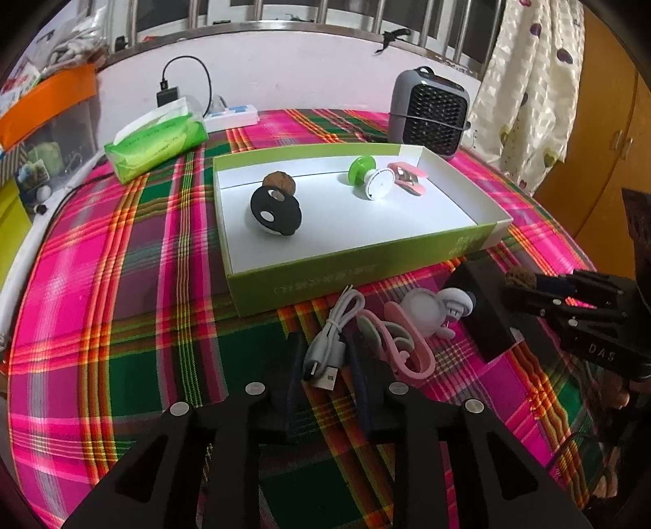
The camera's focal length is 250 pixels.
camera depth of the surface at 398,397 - 69 mm.
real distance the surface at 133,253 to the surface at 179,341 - 95 mm.
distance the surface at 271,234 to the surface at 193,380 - 112 mm.
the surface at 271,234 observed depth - 177 mm.
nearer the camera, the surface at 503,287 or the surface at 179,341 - The surface at 179,341.
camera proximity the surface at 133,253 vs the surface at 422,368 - The surface at 422,368.
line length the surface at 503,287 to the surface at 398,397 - 146 mm.
